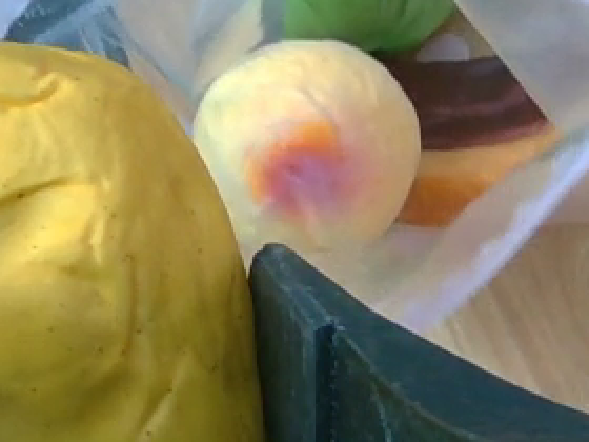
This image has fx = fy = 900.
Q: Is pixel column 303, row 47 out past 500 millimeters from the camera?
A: No
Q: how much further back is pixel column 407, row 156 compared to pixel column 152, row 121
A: Roughly 184 millimeters
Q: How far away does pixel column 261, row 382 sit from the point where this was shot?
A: Roughly 137 millimeters
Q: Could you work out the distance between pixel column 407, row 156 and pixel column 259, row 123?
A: Roughly 55 millimeters
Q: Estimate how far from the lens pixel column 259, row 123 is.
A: Roughly 281 millimeters
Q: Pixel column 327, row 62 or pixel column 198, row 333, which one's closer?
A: Pixel column 198, row 333
